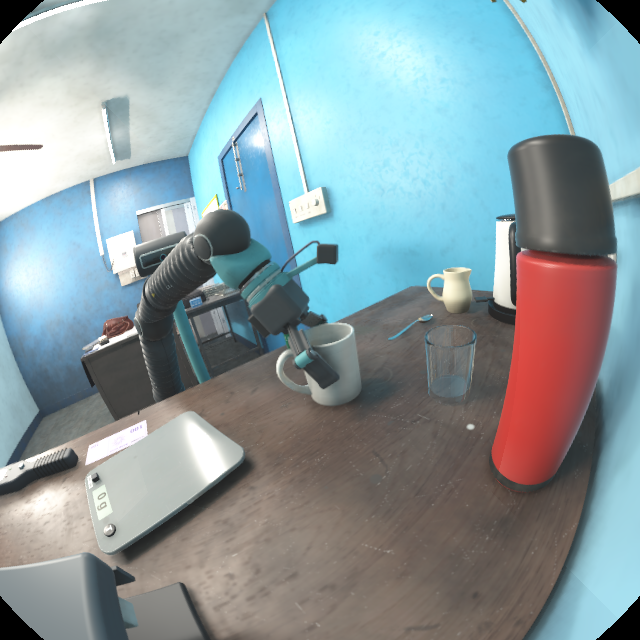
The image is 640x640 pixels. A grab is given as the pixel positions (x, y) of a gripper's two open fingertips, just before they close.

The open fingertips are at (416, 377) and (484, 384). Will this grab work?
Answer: No

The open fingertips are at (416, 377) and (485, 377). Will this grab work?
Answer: No

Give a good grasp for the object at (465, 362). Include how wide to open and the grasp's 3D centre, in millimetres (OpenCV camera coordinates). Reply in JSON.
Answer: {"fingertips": [[417, 357], [483, 356]], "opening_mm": 85, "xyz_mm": [162, 46, 286]}

